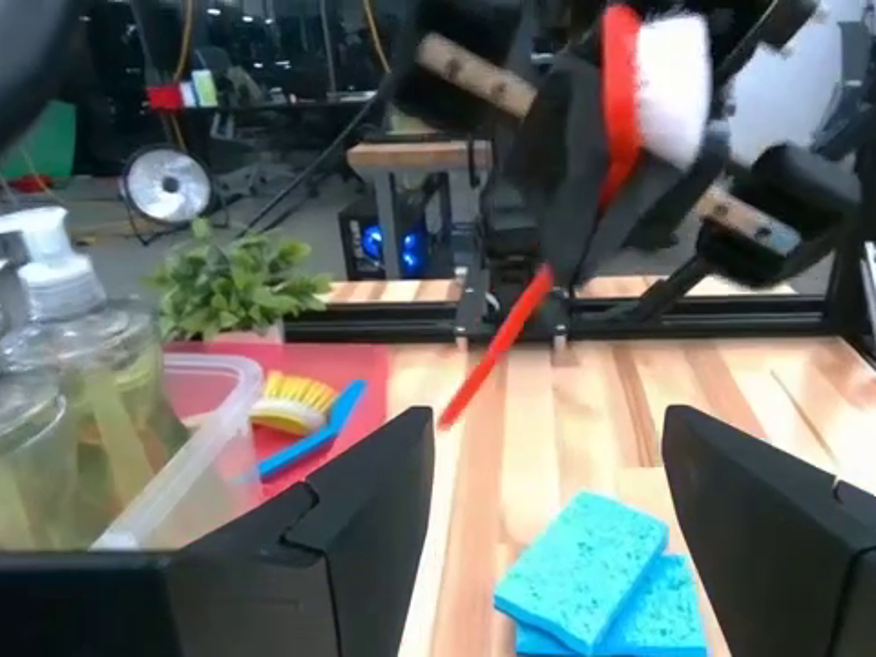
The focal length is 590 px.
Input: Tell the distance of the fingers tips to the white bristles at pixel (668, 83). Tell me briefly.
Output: 5.2 in away.
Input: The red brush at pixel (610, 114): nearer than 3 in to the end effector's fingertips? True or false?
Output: false
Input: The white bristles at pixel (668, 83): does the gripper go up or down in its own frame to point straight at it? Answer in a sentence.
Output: Shift up.
